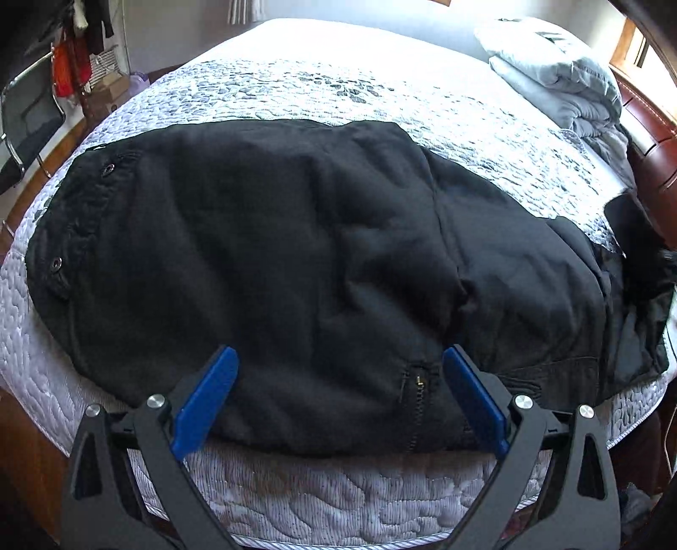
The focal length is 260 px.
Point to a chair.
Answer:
(25,114)

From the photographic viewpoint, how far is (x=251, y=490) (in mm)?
97

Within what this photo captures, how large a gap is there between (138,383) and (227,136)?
0.16 metres

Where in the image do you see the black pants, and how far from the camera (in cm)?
(305, 253), 12.9 cm

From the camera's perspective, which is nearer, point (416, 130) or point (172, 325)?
point (172, 325)

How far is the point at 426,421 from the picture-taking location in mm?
112

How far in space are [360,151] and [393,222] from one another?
6.4 centimetres

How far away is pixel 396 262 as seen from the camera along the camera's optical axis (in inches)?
5.19

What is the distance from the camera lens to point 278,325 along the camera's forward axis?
4.70 inches

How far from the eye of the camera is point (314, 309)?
0.12 m

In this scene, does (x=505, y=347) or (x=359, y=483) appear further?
(x=505, y=347)

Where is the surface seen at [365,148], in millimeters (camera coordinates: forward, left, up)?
(167, -17, 92)

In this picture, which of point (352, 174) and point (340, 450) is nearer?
point (340, 450)

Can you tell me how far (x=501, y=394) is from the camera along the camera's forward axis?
0.223 ft

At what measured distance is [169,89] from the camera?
1.030ft

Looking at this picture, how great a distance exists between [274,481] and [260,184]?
160mm

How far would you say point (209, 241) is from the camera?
124 millimetres

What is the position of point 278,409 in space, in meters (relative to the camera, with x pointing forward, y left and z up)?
(0.107, 0.029, -0.061)

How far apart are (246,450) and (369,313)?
0.10 metres

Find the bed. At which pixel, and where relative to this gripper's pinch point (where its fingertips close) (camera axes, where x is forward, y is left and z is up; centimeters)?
(338,499), offset (-3.0, 0.1, -8.2)

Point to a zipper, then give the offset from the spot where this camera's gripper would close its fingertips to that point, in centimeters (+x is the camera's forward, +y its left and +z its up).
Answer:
(419, 394), offset (-1.6, -3.9, -2.2)
